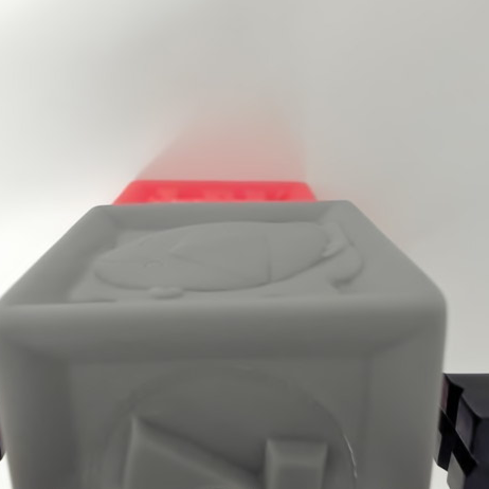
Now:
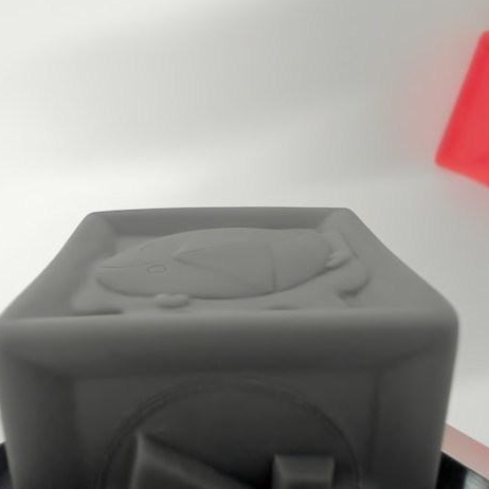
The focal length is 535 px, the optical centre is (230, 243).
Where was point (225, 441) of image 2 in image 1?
moved
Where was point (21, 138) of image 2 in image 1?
out of view
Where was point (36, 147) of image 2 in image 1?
out of view
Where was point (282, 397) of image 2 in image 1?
moved
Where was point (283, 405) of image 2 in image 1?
moved
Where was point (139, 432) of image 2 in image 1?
moved
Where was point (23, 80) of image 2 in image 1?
out of view
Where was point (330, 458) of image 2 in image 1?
on the gripper
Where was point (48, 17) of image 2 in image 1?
out of view
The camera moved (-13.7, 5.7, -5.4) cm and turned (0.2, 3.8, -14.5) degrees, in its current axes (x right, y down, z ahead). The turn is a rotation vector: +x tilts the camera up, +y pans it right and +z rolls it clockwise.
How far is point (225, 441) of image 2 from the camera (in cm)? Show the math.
Match in image 1: it moved, so can't triangulate
Estimated depth ≈ 7.1 cm
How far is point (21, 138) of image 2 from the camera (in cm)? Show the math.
Match in image 1: out of view, so can't triangulate
Estimated depth ≈ 23.1 cm
